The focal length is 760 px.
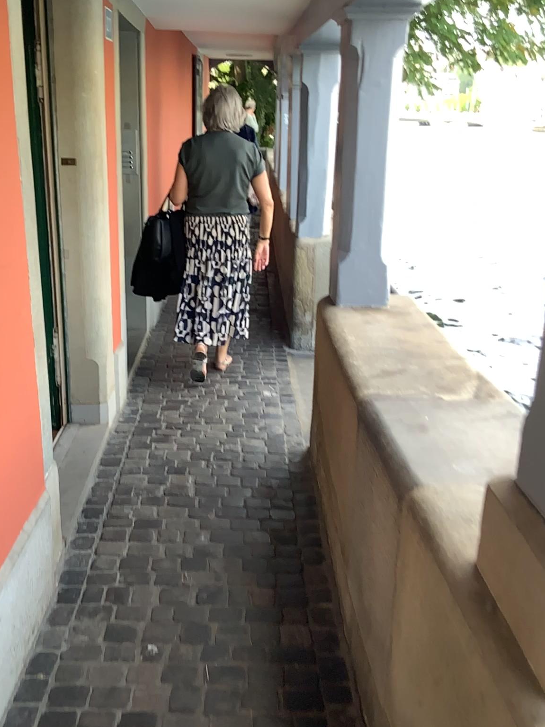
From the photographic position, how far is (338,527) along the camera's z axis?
2389 millimetres

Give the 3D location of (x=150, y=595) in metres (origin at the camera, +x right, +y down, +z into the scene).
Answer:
(-0.39, 0.75, 2.43)

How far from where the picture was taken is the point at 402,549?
1.64 metres

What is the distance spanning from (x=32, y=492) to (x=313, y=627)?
3.08 ft

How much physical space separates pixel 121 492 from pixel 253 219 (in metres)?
1.87

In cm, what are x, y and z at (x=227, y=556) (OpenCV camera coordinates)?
(-16, 68, 266)

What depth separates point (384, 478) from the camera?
1841mm

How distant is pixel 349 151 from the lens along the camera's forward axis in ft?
9.94

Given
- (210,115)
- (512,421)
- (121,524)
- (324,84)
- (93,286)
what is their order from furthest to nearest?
(324,84) → (210,115) → (93,286) → (121,524) → (512,421)

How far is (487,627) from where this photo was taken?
1193 mm

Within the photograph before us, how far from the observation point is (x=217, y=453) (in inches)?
136

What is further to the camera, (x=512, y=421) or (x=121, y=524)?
(x=121, y=524)

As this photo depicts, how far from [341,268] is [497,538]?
2.07m

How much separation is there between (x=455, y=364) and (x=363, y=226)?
90 cm

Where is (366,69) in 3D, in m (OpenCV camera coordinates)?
(0.36, -1.12, 2.87)

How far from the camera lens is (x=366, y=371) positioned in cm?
233

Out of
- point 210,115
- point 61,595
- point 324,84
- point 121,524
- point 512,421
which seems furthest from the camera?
point 324,84

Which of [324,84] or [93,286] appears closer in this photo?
[93,286]

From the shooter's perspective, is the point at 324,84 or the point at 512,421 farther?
the point at 324,84

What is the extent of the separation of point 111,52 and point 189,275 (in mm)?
1364

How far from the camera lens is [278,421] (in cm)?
384

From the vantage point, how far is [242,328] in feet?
14.4

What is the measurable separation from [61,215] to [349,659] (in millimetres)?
2251
